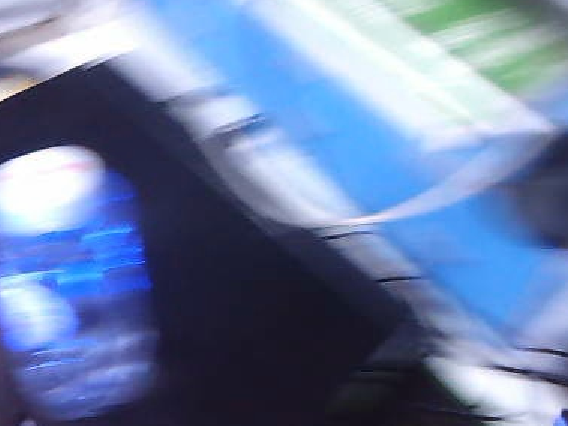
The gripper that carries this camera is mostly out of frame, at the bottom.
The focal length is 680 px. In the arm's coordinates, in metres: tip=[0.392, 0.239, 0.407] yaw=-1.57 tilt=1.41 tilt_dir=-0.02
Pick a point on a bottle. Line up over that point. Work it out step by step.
Bottle: pixel (54, 242)
Where the gripper would land: below the image
Error right in the image ≈ -0.151 m
Error up in the image ≈ 0.255 m
Image right, in the arm's axes = (cos(yaw), sin(yaw)) = (cos(-1.57), sin(-1.57)) = (0.001, -1.000)
Image up, in the arm's axes = (-sin(yaw), cos(yaw)) = (1.000, 0.001)
Move = error right × image right + error up × image up = -0.151 × (0.001, -1.000) + 0.255 × (1.000, 0.001) = (0.255, 0.151) m
Target = tip + move = (0.392, 0.239) + (0.255, 0.151) = (0.647, 0.390) m
Length of the move = √(0.255² + 0.151²) = 0.296 m
Lined up before the move (within 0.02 m)? 0.296 ≥ 0.02, so no
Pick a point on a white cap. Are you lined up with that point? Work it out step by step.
White cap: pixel (41, 192)
Where the gripper would land: below the image
Error right in the image ≈ -0.174 m
Error up in the image ≈ 0.294 m
Image right, in the arm's axes = (cos(yaw), sin(yaw)) = (cos(-1.57), sin(-1.57)) = (0.001, -1.000)
Image up, in the arm's axes = (-sin(yaw), cos(yaw)) = (1.000, 0.001)
Move = error right × image right + error up × image up = -0.174 × (0.001, -1.000) + 0.294 × (1.000, 0.001) = (0.294, 0.174) m
Target = tip + move = (0.392, 0.239) + (0.294, 0.174) = (0.686, 0.413) m
Length of the move = √(0.294² + 0.174²) = 0.342 m
Lined up (within 0.02 m)? 0.342 ≥ 0.02, so no
